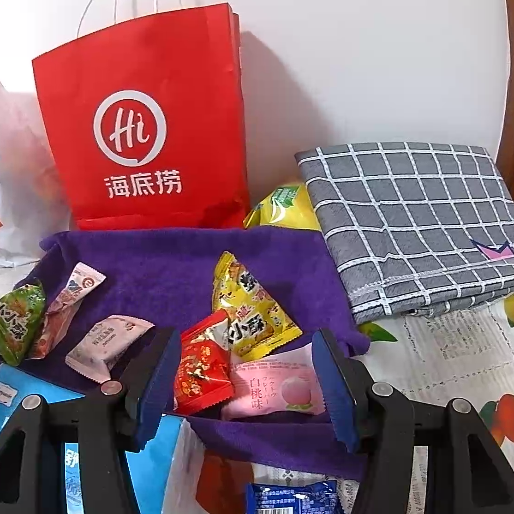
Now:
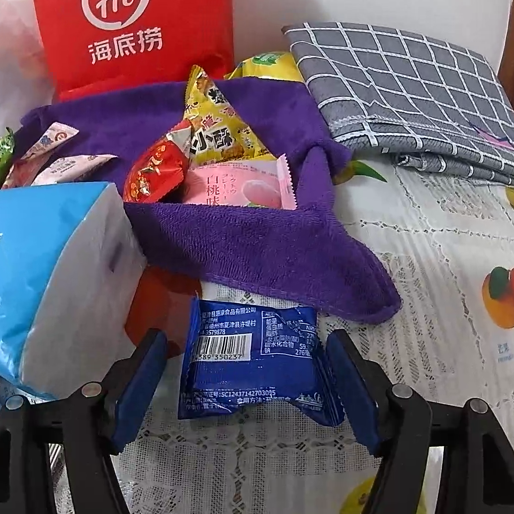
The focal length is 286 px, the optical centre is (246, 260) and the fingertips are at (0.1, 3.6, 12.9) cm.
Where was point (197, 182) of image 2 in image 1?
[241, 383]
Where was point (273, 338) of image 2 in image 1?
[307, 510]
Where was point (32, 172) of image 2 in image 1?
[65, 321]
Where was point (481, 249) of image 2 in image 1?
[475, 390]
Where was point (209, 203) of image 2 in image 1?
[256, 412]
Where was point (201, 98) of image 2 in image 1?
[234, 287]
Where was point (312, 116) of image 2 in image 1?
[334, 288]
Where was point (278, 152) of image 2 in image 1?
[304, 325]
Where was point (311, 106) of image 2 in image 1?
[332, 272]
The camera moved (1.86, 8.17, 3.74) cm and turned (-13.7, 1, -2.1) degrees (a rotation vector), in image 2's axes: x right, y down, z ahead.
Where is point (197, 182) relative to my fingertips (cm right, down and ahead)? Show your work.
Match in image 1: (241, 383)
Lens distortion: too large to triangulate
Depth ≈ 15.4 cm
Right of the camera ≈ -2.8 cm
Down from the camera ≈ -4.4 cm
From the fingertips = (right, down, depth) - fingertips = (-2.8, -4.4, 15.4) - (0.1, 3.6, 12.9) = (-2.9, -8.0, 2.5) cm
Is that point where the fingertips would close? no
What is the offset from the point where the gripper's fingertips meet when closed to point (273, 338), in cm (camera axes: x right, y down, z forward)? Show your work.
Match in image 1: (307, 510)
Lens distortion: too large to triangulate
Depth ≈ 10.6 cm
Right of the camera = (x - centre x) × depth / focal length = (273 - 246) × 10.6 / 286 = 1.0 cm
Down from the camera = (y - centre y) × depth / focal length = (338 - 260) × 10.6 / 286 = 2.9 cm
From the fingertips = (right, down, depth) - fingertips = (1.0, 2.9, 10.6) - (0.1, 3.6, 12.9) = (0.9, -0.7, -2.3) cm
Is that point where the fingertips would close? maybe
